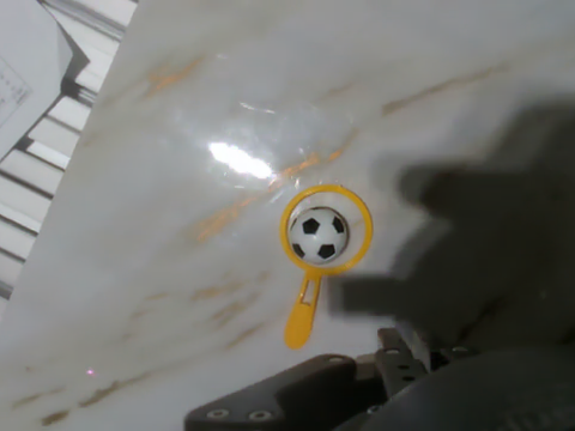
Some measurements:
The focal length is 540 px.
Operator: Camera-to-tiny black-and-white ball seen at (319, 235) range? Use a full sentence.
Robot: In this image, the depth of the tiny black-and-white ball seen at (319, 235) is roughly 31.8 cm.
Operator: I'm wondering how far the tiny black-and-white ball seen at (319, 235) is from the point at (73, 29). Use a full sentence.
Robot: The estimated distance from the tiny black-and-white ball seen at (319, 235) to the point at (73, 29) is 20.4 cm.
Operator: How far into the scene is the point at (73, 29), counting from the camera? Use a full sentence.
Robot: Along the camera's viewing axis, the point at (73, 29) is 35.2 cm out.
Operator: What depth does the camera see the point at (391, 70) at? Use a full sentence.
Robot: The camera is separated from the point at (391, 70) by 34.2 cm.
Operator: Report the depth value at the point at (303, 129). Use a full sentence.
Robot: From the lens, the point at (303, 129) is about 34.8 cm away.
